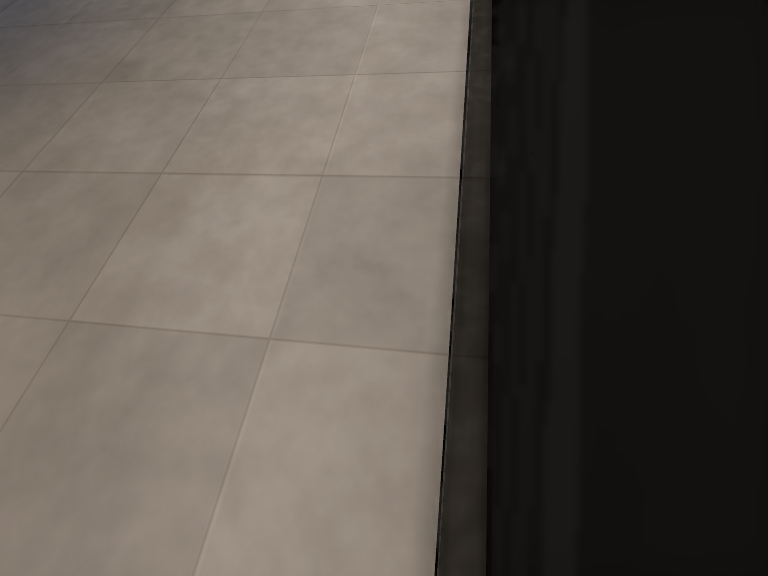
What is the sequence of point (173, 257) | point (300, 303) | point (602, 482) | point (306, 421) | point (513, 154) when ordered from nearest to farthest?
point (602, 482)
point (513, 154)
point (306, 421)
point (300, 303)
point (173, 257)

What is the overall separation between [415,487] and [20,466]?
24.81 inches

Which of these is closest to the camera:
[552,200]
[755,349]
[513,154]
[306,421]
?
[755,349]

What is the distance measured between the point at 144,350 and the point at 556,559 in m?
0.748

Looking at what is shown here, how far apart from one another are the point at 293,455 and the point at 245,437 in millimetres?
85

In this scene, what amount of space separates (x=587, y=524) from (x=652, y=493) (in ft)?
0.209

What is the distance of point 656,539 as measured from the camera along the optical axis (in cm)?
11.4

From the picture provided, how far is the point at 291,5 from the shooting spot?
4.789 ft

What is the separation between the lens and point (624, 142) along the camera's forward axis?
15.4cm

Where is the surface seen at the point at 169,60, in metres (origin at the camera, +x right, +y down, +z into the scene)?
(-0.707, -0.750, 1.337)

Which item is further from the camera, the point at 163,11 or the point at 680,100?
the point at 163,11

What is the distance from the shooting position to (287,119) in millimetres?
1081

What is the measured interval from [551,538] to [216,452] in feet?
1.796

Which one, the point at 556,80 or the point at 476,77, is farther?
the point at 476,77

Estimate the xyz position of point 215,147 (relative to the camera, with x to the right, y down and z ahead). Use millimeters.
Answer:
(-436, -364, 1050)

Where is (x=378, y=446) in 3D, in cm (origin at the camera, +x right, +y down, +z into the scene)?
(-0.8, 23.6, 60.3)

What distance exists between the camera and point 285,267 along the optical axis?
2.650 feet

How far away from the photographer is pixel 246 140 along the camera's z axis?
105.1cm

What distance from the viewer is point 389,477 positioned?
578 mm

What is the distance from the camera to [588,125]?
20.0 cm

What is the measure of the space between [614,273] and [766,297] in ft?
0.257

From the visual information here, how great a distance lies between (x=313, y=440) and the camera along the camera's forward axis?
0.618 metres

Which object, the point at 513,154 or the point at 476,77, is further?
the point at 476,77
